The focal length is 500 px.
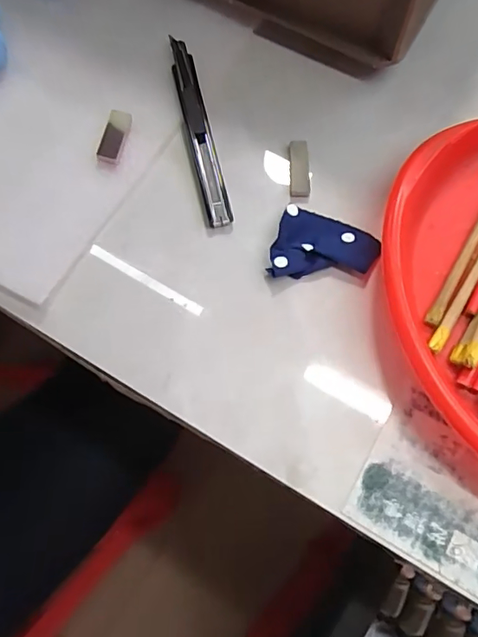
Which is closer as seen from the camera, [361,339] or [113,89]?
[361,339]

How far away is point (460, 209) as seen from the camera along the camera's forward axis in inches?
11.78

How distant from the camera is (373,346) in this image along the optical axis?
0.930 feet

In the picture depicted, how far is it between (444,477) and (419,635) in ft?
0.803

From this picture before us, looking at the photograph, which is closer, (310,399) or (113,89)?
(310,399)

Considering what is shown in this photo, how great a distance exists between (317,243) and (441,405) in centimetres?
11.3

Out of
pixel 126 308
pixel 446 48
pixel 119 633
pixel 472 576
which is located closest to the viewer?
pixel 472 576

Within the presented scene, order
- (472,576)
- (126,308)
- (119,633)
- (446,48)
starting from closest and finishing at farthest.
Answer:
(472,576) → (126,308) → (446,48) → (119,633)

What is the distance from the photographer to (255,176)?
31.6cm

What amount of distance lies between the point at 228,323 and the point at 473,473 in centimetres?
15.3

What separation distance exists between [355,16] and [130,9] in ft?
0.541

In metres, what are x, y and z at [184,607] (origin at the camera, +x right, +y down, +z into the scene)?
(-0.100, 0.531, 0.958)

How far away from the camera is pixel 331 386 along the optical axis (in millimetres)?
274

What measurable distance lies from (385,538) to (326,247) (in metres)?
0.158

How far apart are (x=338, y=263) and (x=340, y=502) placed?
13.1cm

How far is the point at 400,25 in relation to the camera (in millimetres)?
291

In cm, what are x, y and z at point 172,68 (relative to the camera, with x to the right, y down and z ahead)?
(-4.4, -16.6, 32.9)

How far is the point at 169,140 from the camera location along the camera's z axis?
0.322 metres

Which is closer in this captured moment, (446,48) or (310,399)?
(310,399)

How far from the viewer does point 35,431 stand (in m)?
0.466

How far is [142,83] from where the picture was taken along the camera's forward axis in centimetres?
33.3

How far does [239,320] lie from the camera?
0.290 m

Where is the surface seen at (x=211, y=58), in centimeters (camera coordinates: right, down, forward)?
(-1.9, -18.2, 34.5)
